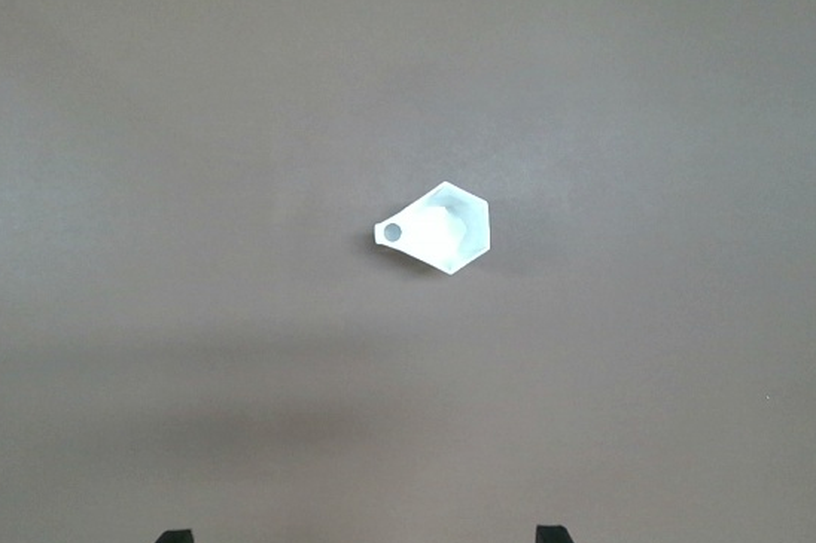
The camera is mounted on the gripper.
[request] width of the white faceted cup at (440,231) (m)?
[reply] Approx. 0.100 m
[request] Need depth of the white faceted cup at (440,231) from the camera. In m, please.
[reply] Approx. 0.616 m
